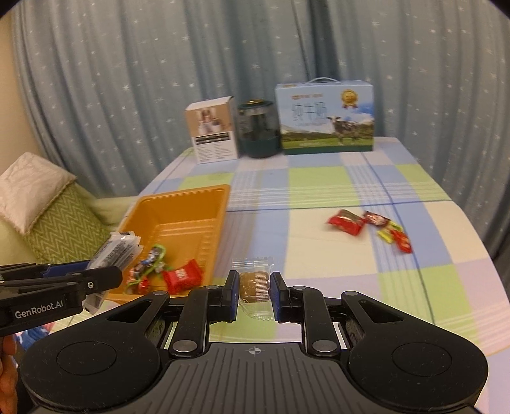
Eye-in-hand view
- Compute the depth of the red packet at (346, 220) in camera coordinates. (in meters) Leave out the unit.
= 0.393
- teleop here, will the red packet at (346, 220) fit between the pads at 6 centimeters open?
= Yep
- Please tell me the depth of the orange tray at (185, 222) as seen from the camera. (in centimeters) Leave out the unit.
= 50.6
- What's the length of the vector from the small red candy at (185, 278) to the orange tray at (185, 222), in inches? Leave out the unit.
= 7.2
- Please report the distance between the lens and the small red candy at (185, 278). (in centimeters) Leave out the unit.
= 35.1
